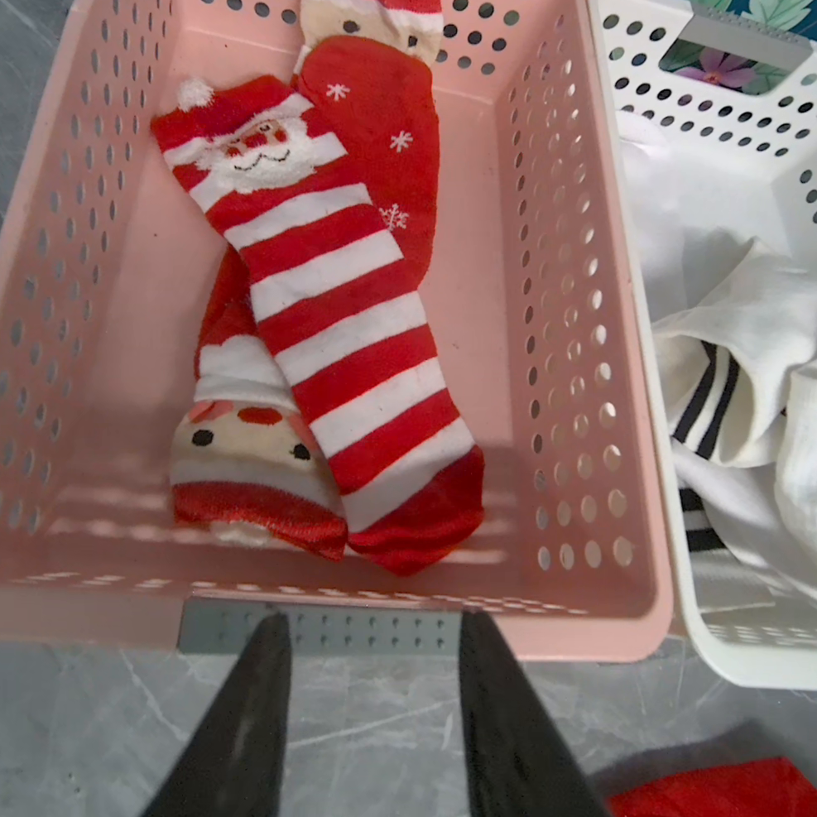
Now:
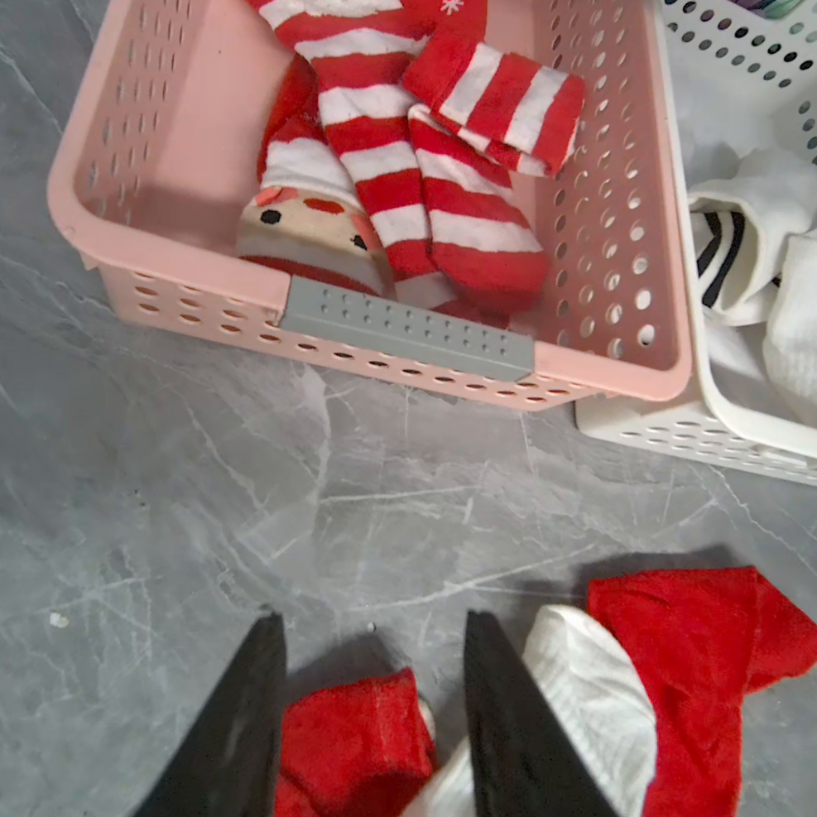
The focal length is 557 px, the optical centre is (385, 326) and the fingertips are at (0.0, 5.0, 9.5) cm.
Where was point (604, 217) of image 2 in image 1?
[572, 384]
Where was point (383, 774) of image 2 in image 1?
out of view
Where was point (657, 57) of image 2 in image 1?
[616, 195]
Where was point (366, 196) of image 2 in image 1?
[304, 400]
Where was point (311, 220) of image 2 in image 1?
[246, 435]
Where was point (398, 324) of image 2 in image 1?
[312, 637]
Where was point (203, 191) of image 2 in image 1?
[138, 403]
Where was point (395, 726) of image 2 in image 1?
out of view
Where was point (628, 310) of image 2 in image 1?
[603, 513]
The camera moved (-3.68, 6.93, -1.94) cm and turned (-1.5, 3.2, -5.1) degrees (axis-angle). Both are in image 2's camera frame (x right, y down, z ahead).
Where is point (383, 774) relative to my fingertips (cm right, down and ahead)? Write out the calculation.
Same point in image 1: out of view, so can't triangulate
Depth by eye: about 19.3 cm
Right of the camera: about 0.0 cm
Down from the camera: about 14.6 cm
Offset = (right, down, depth) - fingertips = (0.0, 14.6, 19.3) - (0.0, 5.0, 9.5) = (0.0, 9.6, 9.8) cm
Between the fingers? no
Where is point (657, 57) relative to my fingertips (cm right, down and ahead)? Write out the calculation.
Same point in image 1: (616, 195)
Lens distortion: small
Without the rotation = (616, 195) rotated by (1.5, -3.2, 5.1) degrees = (593, 202)
Shift in y = 202 - 57 = 145 px
Pixels from centre = 202 - 326 = -124 px
Depth = (focal length * move down - pixels from centre * move ahead) / shift = (557 * 6.93 - (-124) * (-1.94)) / 145 = (3860.01 - 240.56) / 145 = 3619.45 / 145 = 25.0 cm
Right of the camera: about 12.3 cm
Down from the camera: about -11.4 cm
Offset = (right, down, depth) - fingertips = (12.3, -11.4, 25.0) - (0.0, 5.0, 9.5) = (12.3, -16.4, 15.5) cm
Between the fingers? no
